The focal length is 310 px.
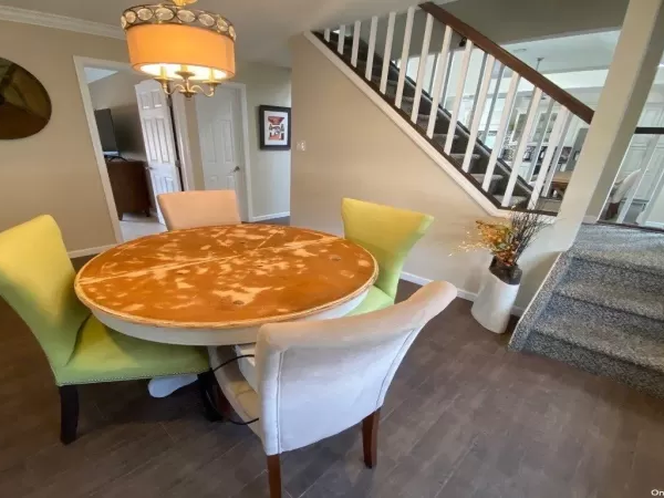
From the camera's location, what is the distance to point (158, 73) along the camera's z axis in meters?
1.35

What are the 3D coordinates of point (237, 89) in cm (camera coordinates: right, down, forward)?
(-125, -207, 395)

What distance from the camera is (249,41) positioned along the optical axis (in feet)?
10.9

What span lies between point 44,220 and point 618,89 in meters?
2.94

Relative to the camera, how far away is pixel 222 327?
931mm

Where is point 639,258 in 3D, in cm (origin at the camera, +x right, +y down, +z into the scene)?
(187, 6, 211)

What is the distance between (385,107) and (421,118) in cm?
47

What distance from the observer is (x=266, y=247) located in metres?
1.59

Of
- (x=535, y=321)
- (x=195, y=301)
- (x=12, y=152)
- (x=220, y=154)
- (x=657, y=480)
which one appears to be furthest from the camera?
(x=220, y=154)

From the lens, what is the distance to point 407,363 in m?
1.90

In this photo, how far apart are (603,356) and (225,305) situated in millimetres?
2120

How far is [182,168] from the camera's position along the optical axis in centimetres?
382

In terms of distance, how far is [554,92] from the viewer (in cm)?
204

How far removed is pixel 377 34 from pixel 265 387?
421cm

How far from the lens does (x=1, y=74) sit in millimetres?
2354

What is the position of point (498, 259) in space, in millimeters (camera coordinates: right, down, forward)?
(1115, 73, 2239)

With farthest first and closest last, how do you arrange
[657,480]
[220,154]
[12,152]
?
1. [220,154]
2. [12,152]
3. [657,480]

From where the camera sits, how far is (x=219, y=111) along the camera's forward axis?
12.8 feet

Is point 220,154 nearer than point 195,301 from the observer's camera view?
No

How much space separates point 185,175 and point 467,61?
3.22 meters

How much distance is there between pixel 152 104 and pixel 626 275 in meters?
4.87

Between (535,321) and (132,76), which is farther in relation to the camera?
(132,76)

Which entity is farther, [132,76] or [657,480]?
[132,76]
